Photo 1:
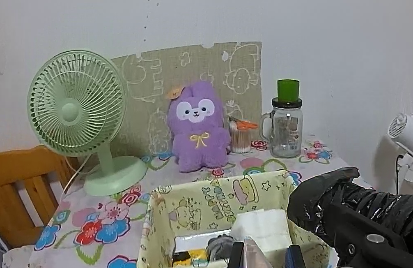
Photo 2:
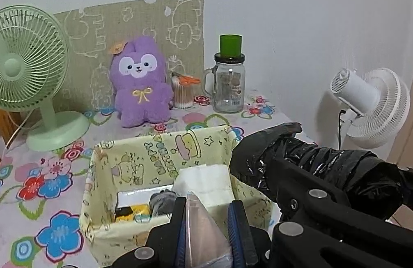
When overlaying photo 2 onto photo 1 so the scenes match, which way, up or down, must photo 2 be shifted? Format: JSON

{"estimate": "down"}

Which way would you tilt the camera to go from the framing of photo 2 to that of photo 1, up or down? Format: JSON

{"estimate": "up"}

